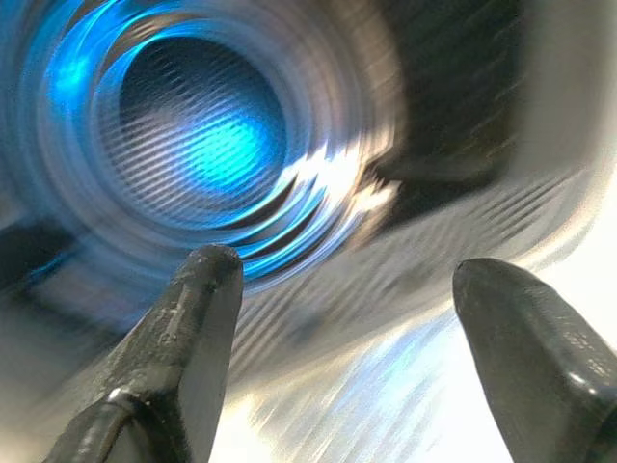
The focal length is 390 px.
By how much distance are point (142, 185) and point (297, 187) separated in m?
0.249

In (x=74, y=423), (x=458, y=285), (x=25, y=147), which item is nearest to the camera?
(x=74, y=423)

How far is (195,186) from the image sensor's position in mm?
643

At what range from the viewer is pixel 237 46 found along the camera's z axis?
2.067ft

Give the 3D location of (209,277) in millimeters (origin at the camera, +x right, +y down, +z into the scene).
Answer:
(-20, 9, 77)

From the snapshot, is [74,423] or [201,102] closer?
[74,423]

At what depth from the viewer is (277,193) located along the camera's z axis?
26.48 inches

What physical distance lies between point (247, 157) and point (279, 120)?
8.6cm

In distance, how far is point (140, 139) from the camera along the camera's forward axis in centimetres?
60.6

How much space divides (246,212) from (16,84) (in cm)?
35.4

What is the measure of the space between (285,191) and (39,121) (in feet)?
1.212

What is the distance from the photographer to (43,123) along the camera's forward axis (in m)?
0.547

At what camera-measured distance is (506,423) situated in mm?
74

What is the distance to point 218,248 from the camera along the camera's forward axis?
9.5cm

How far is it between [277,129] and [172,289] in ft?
2.064

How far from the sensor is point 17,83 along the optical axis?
51.2 centimetres

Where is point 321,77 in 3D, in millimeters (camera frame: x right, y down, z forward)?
(13, -265, 679)

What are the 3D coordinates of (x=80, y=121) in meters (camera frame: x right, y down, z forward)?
(-0.342, -0.161, 0.571)

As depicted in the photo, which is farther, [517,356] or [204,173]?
[204,173]

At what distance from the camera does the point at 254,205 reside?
66.5 centimetres

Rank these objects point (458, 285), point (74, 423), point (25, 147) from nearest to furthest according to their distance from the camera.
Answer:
point (74, 423) < point (458, 285) < point (25, 147)

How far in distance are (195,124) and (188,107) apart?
28 millimetres

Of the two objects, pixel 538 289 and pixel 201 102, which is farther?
pixel 201 102
